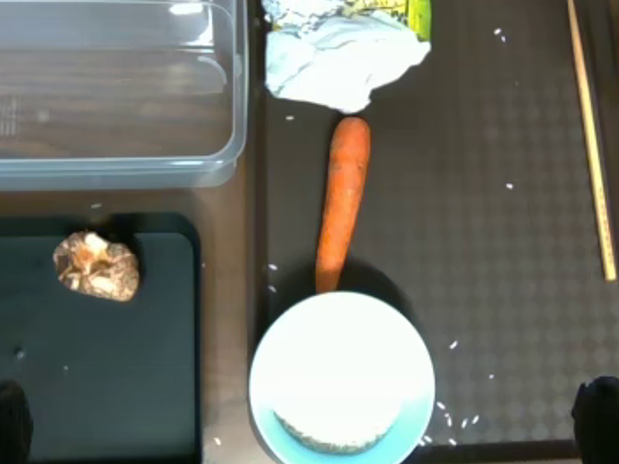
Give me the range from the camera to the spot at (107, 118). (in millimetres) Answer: 433 mm
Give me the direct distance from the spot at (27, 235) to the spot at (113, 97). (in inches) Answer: 4.8 in
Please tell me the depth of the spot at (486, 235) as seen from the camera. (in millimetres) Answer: 440 mm
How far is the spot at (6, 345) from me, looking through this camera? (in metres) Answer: 0.404 m
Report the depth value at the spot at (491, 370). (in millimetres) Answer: 425 mm
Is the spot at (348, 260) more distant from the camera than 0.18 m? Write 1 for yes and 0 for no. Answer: 1
